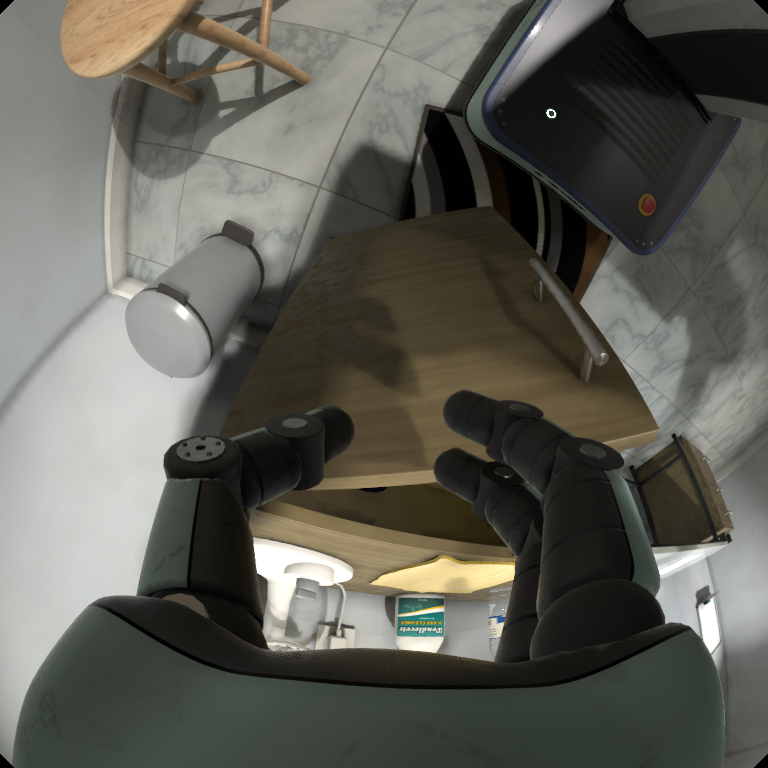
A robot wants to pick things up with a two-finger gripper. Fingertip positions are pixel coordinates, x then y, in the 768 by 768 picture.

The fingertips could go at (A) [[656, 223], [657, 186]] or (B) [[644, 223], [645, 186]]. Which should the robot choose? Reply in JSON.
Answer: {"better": "B", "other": "misses"}

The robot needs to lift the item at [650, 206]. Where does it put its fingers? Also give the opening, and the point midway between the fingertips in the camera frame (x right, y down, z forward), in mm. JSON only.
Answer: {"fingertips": [[643, 217], [651, 192]], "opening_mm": 58, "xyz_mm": [520, -353, 410]}

